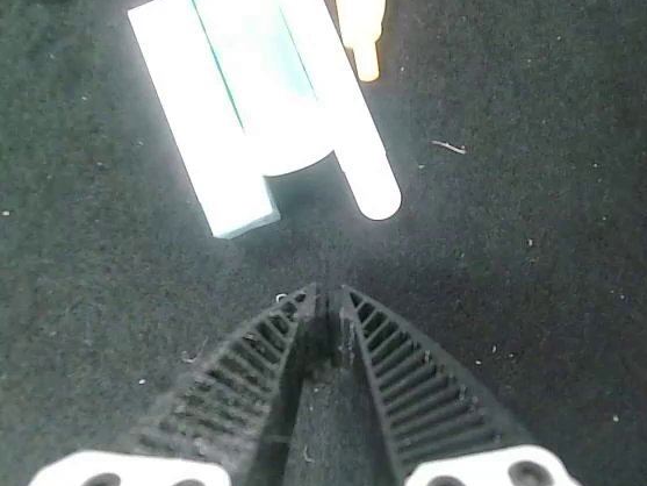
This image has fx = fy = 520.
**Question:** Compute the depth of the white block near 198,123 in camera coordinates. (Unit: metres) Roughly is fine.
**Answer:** 0.15m.

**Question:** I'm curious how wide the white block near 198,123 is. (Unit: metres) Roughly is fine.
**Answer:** 0.02m.

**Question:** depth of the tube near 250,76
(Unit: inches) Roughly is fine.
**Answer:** 6in.

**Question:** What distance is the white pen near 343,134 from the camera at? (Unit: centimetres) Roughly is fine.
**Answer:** 15cm.

